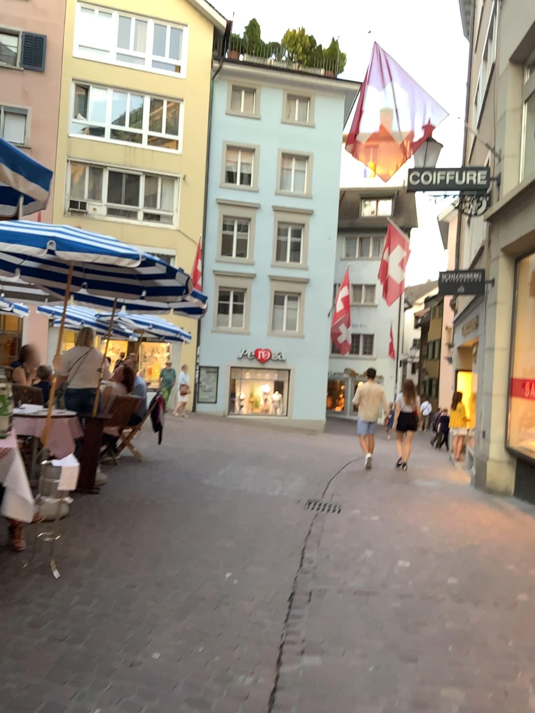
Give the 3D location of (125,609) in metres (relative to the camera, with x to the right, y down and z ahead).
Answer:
(-0.76, 1.41, 3.22)

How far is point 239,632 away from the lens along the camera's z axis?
3.12 metres

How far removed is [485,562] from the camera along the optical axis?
14.8ft

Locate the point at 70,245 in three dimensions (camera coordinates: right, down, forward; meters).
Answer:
(-1.37, -0.72, 4.16)

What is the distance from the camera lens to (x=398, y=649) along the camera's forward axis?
3.06 meters

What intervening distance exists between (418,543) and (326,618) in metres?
1.80

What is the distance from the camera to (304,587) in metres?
3.88

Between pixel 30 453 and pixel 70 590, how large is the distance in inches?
31.9

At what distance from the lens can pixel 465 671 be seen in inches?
112

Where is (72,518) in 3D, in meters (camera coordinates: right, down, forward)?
(-1.58, 1.38, 4.87)

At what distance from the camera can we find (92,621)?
3.05m

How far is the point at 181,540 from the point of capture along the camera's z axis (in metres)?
4.59

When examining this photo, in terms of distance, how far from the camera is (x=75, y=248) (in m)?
4.22

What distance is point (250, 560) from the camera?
433 cm
